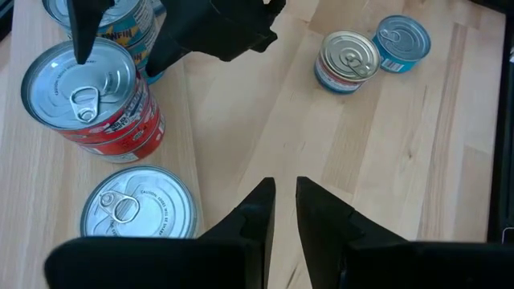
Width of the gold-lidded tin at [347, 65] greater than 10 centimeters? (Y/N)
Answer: N
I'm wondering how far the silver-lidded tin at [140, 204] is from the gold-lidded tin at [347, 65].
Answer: 30.6 centimeters
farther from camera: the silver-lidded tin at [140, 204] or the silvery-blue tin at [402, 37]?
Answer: The silvery-blue tin
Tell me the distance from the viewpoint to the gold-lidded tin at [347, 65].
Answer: 35.6 centimeters
